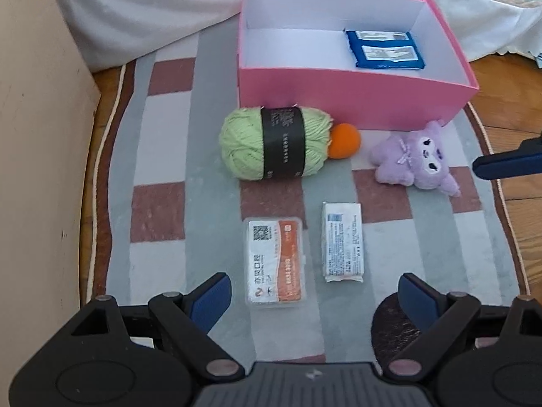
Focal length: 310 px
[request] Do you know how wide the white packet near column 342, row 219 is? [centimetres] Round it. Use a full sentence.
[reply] The white packet near column 342, row 219 has a width of 4 centimeters.
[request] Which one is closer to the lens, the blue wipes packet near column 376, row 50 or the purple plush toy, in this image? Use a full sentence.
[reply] Between the blue wipes packet near column 376, row 50 and the purple plush toy, the one that comes first in depth is the purple plush toy.
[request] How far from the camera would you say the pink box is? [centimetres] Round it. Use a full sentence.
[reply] In this image, the depth of the pink box is roughly 43 centimeters.
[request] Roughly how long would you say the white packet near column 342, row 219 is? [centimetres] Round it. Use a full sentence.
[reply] From one end to the other, the white packet near column 342, row 219 is roughly 8 centimeters.
